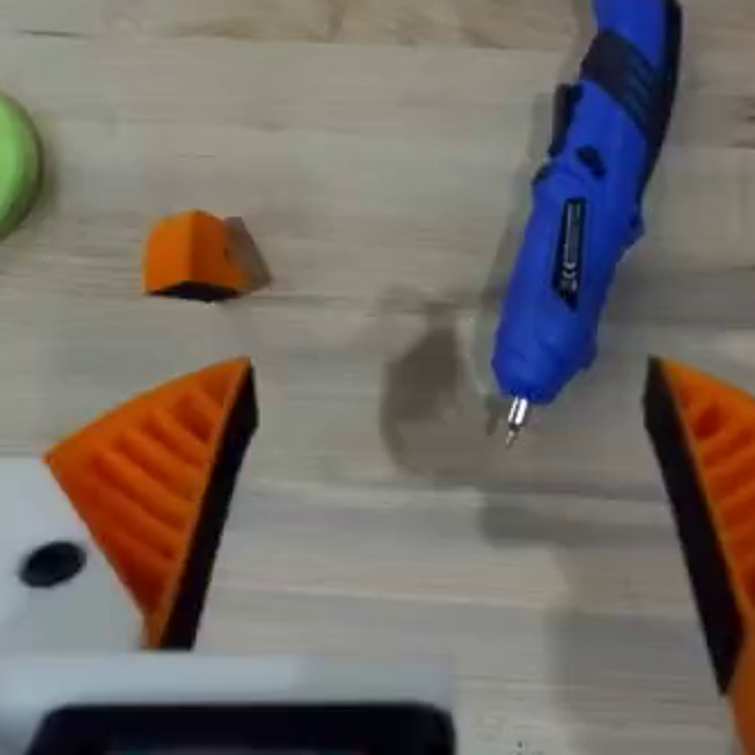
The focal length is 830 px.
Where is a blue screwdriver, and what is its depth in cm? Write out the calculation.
Location: (612, 106)
Edges: (534, 203), (641, 229)
Apparent size = √((641 - 534)² + (229 - 203)²) = 110 px
Actual size ≈ 5.3 cm
Distance from the camera = focal length · actual size / apparent size = 830 · 5.3 / 110 = 40.0 cm
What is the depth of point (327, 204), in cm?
43.0
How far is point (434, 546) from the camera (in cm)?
43.0
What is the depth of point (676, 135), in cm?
42.4
